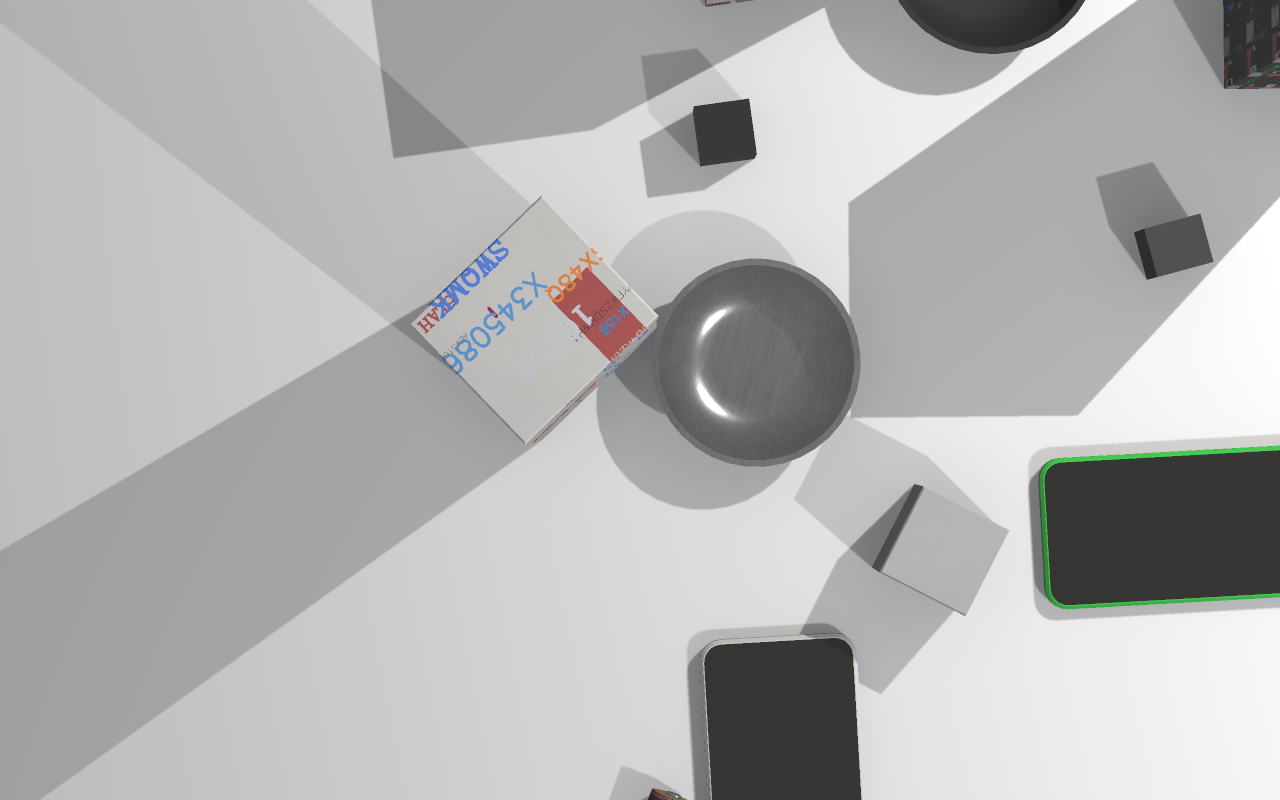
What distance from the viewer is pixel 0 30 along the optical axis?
1334mm

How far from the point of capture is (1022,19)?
1325mm

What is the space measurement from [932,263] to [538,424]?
0.28m

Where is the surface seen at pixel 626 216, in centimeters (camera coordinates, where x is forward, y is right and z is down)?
(133.4, -0.6, -8.6)

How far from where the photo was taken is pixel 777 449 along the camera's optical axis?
131.5 cm

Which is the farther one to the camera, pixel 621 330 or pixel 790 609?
pixel 790 609

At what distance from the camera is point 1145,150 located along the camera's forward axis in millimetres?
1334

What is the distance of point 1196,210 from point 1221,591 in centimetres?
17.8

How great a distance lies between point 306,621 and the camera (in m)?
1.33

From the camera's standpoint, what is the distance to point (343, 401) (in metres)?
1.33

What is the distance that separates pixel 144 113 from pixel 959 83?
38.1cm

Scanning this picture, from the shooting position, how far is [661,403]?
1.31 metres

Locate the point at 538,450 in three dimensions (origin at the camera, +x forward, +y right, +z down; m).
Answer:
(1.333, -0.047, 0.024)

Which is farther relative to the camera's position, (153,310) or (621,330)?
(153,310)

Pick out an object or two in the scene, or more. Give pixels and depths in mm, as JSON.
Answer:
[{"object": "bowl", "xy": [756, 362], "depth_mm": 1330}, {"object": "block", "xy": [1173, 246], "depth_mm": 1307}]

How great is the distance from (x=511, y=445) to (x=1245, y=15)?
38.8cm

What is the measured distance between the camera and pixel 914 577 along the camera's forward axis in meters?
1.29
